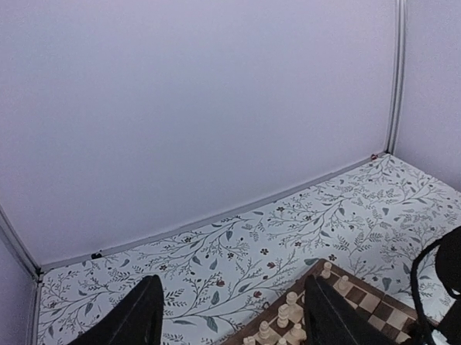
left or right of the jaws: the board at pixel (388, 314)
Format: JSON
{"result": "right"}
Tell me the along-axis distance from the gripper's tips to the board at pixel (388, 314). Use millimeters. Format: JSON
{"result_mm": 120}
